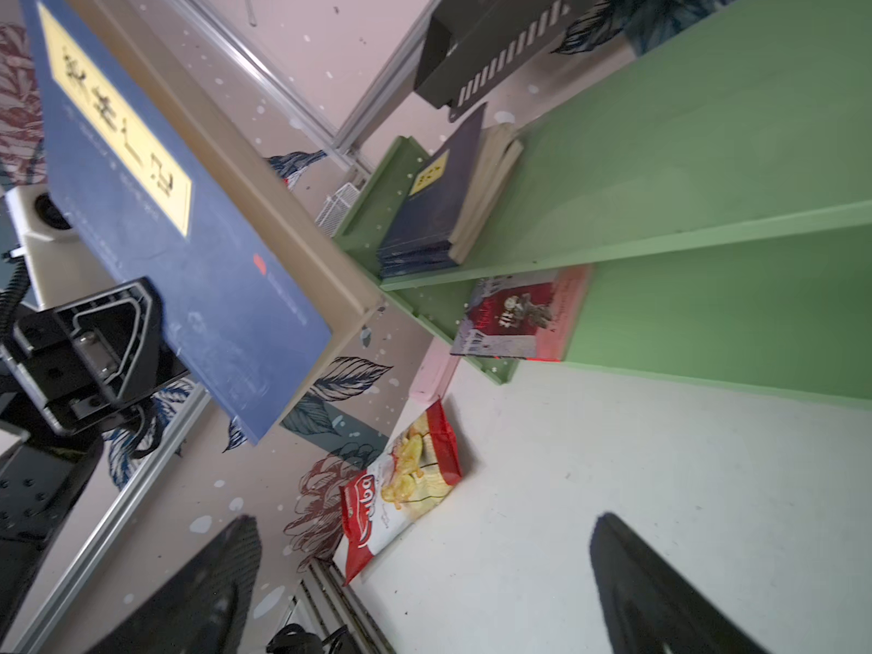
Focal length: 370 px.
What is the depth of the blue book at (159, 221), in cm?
16.5
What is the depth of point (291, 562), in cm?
75.0
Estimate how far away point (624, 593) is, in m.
0.081
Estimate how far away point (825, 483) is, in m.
0.290
